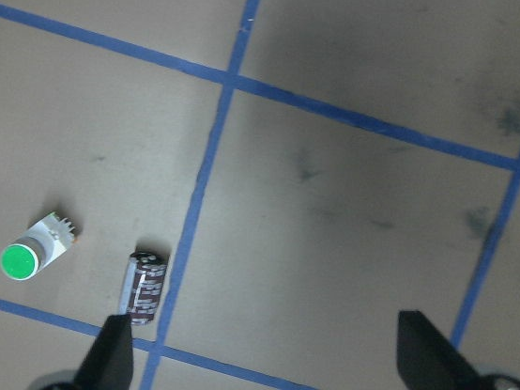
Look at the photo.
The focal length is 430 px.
Prompt: Looking at the picture, what's the actual width of the green cap at (x=19, y=258)? (Unit: inches) No need to be exact.
Response: roughly 1 in

Prompt: What's the z-distance of the green cap at (x=19, y=258) from the camera? (Unit: inches) No need to be exact.
Response: Around 13 in.

